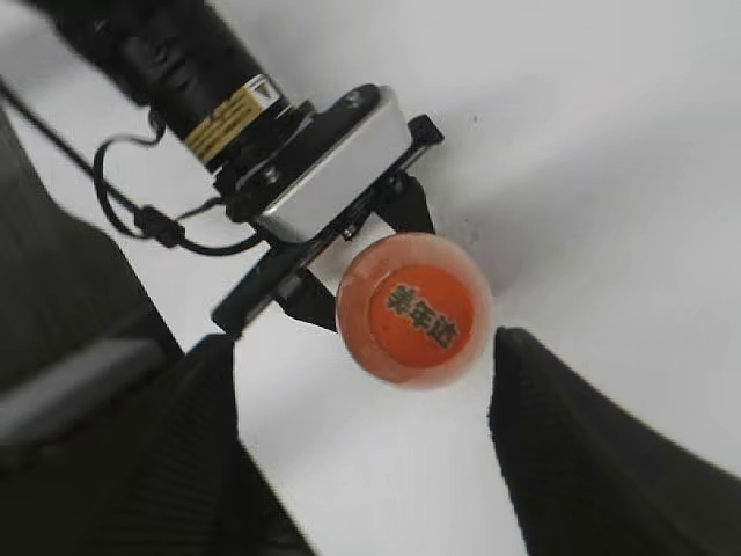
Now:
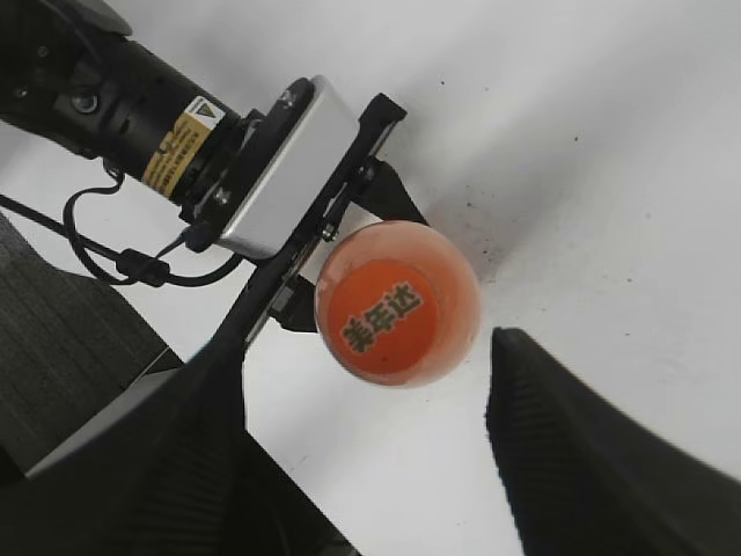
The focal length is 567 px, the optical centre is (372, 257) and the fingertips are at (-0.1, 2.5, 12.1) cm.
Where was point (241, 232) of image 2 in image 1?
[282, 213]
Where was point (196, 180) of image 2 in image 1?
[239, 153]
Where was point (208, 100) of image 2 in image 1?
[268, 80]
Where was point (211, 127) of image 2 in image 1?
[264, 107]
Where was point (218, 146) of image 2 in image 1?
[267, 127]
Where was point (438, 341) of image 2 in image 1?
[465, 347]
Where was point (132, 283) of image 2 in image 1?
[145, 238]
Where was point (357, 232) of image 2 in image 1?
[386, 237]
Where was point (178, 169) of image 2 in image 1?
[224, 139]
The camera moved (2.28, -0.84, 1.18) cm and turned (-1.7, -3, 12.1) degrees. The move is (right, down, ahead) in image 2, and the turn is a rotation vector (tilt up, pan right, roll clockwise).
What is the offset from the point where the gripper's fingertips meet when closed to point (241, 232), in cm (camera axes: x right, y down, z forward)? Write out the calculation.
Match in image 1: (282, 213)
Lens distortion: small
Without the rotation = (282, 213) rotated by (1.7, 3, -12.1) degrees = (303, 213)
Disparity in x = 303 - 241 = 62 px
Pixels from centre = 303 - 372 = -69 px
Depth = (focal length * move right - pixels from centre * move ahead) / disparity = (567 * 2.28 - (-69) * 1.18) / 62 = (1292.76 - (-81.42)) / 62 = 1374.18 / 62 = 22.2 cm
Right of the camera = (x - centre x) * depth / focal length = (241 - 372) * 22.2 / 567 = -5.1 cm
Down from the camera = (y - centre y) * depth / focal length = (232 - 257) * 22.2 / 567 = -1.0 cm
From the fingertips = (right, down, depth) - fingertips = (-5.1, -1.0, 22.2) - (-0.1, 2.5, 12.1) = (-5.0, -3.5, 10.1) cm
Between the fingers? no
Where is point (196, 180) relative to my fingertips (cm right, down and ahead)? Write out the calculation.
Match in image 1: (239, 153)
Lens distortion: small
Without the rotation = (239, 153) rotated by (1.7, 3, -12.1) degrees = (249, 164)
Disparity in x = 249 - 196 = 53 px
Pixels from centre = 249 - 372 = -123 px
Depth = (focal length * move right - pixels from centre * move ahead) / disparity = (567 * 2.28 - (-123) * 1.18) / 53 = (1292.76 - (-145.14)) / 53 = 1437.9 / 53 = 27.1 cm
Right of the camera = (x - centre x) * depth / focal length = (196 - 372) * 27.1 / 567 = -8.4 cm
Down from the camera = (y - centre y) * depth / focal length = (180 - 257) * 27.1 / 567 = -3.7 cm
From the fingertips = (right, down, depth) - fingertips = (-8.4, -3.7, 27.1) - (-0.1, 2.5, 12.1) = (-8.3, -6.2, 15.0) cm
Between the fingers? no
